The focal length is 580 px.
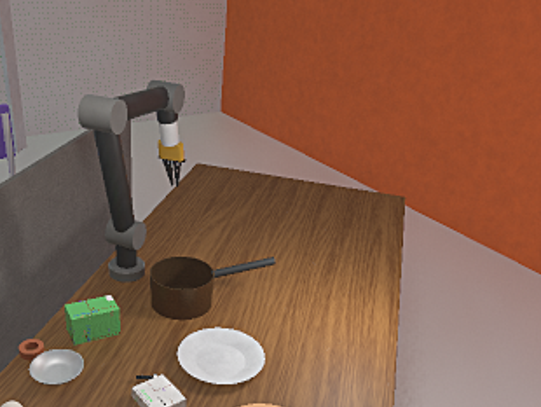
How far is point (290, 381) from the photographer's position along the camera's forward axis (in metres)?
1.303

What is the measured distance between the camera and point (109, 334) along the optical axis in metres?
1.369

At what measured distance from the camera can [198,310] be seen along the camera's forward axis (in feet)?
4.843

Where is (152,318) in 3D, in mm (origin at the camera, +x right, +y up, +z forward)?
(-305, -298, 1461)

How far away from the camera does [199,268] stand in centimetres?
158.0

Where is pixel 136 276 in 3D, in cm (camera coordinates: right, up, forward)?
(-37.9, -20.8, 160.6)

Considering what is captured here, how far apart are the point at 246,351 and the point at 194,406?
0.716 feet

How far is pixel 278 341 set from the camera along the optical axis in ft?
4.707

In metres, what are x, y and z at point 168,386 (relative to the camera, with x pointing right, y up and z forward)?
(-0.220, -0.395, 1.201)

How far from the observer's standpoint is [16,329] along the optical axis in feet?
5.932

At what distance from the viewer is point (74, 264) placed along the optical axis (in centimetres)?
215.5

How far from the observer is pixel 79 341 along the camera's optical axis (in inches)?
52.39

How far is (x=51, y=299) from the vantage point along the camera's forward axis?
6.611 ft
